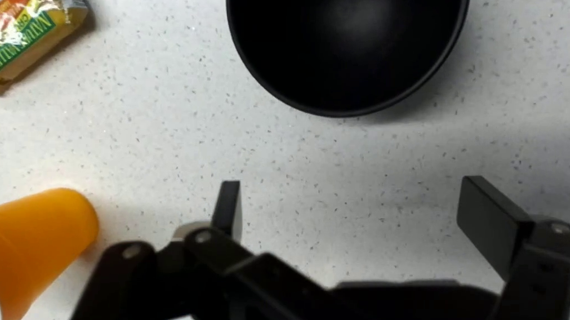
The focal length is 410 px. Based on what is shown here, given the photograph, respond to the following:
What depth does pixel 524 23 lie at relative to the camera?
0.258m

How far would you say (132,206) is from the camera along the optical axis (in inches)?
12.64

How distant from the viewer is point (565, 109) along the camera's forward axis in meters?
0.265

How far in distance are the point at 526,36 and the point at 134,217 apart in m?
0.305

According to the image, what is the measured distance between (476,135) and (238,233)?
202 mm

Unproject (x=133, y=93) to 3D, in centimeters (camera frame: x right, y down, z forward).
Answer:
(-11.4, -5.0, 30.3)

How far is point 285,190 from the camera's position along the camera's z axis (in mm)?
301

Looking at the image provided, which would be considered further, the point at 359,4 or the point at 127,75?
the point at 127,75

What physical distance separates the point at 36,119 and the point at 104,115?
6.0 centimetres

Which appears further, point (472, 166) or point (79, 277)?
point (79, 277)

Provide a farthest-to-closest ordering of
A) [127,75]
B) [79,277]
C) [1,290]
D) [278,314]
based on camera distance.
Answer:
[79,277], [127,75], [1,290], [278,314]

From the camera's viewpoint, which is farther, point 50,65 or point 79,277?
point 79,277

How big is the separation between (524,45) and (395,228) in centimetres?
14.5

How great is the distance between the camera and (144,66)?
0.297m

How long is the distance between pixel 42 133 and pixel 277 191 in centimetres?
19.5

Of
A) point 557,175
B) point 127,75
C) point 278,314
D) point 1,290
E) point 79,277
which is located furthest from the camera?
point 79,277

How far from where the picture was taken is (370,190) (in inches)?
11.52

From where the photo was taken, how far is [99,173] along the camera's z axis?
32.0 centimetres

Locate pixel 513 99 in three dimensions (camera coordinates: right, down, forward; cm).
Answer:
(14.7, -3.9, 26.8)

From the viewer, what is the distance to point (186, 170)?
1.011ft

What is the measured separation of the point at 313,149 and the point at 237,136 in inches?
2.21

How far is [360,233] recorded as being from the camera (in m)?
0.300

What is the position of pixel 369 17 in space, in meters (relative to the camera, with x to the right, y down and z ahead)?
(0.054, -0.092, 0.264)
